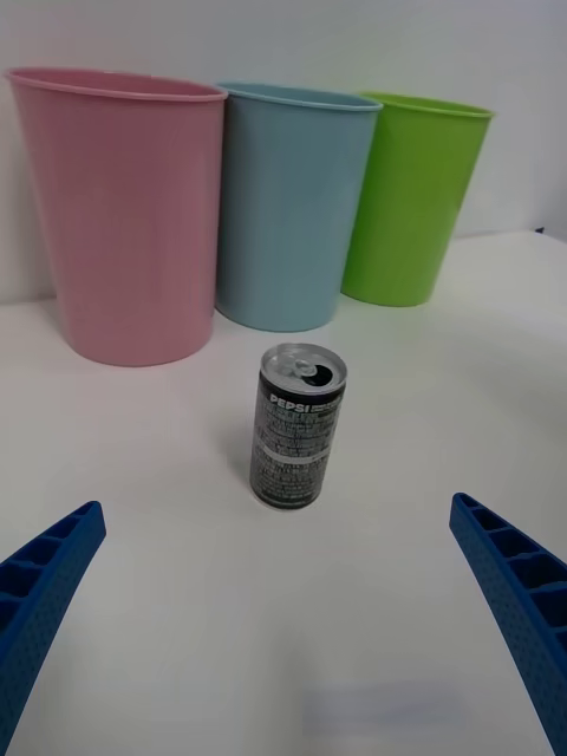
Q1. How much jaw opening does the can require? I need it in millimetres. Leave out the unit.
A1. 50

Q2. Check whether the pink bin at 126,195 measures more than 70 millimeters from side to side. Return a boolean.
A2. True

Q3. Who is nearer to the camera, the pink bin at 126,195 or the light blue bin at 292,182?
A3. pink bin

Q4. What would the can measure tip to tip? I need it in millimetres. Leave out the unit.
A4. 110

Q5. how long is the pink bin at 126,195
I need it in millimetres. Leave out the unit.
A5. 262

Q6. How far apart, point to point, are the lime green bin at 418,171 and the pink bin at 126,195? I need it in millimetres. Leave out the unit.
A6. 313

Q7. Taking depth into account, what's the distance between the can at 298,403 and the light blue bin at 292,182? I need it in millimetres. Leave out the unit.
A7. 245

